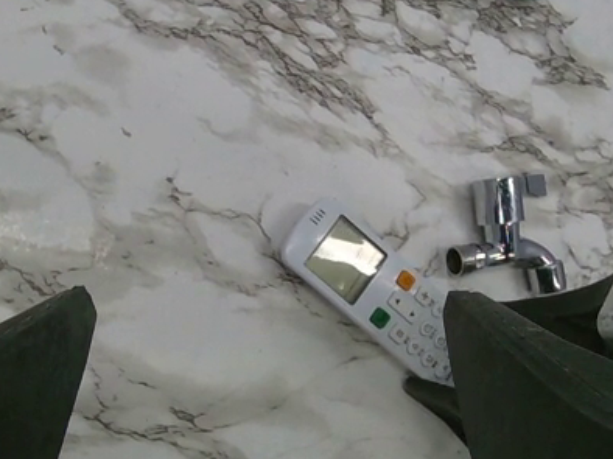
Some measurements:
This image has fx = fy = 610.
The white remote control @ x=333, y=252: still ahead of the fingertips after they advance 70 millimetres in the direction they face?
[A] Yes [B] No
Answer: A
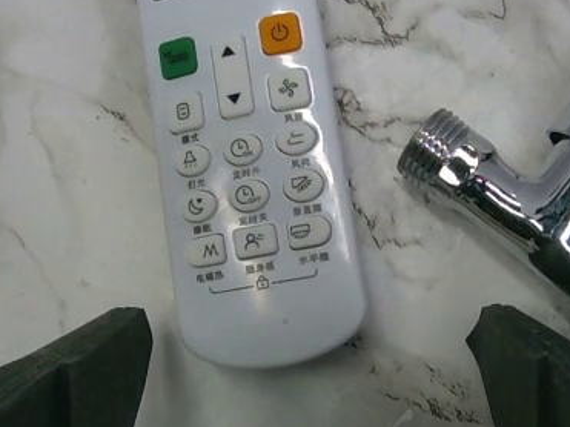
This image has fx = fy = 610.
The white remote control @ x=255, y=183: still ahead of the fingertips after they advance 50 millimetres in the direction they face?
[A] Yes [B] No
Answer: B
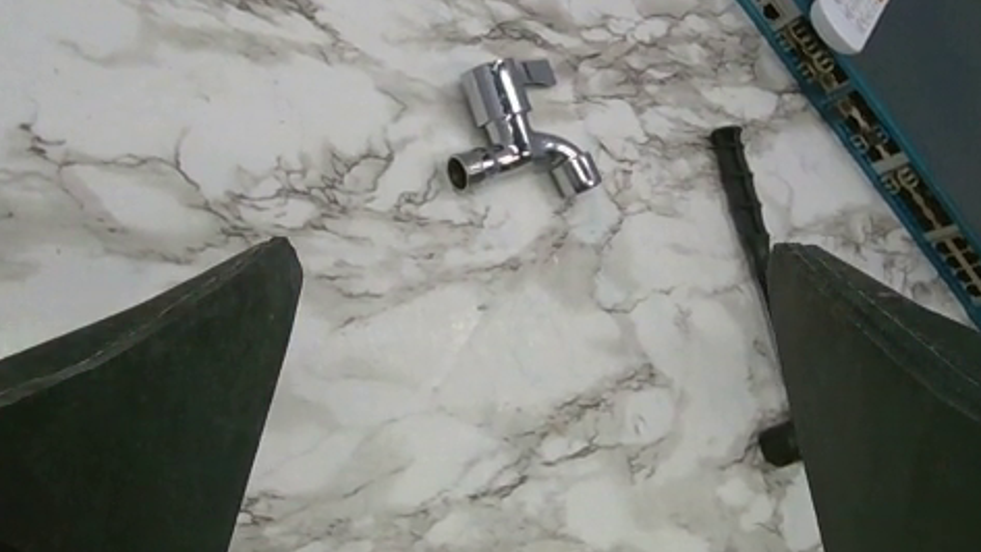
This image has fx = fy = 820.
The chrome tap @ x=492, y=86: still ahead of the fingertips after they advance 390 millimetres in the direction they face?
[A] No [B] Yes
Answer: A
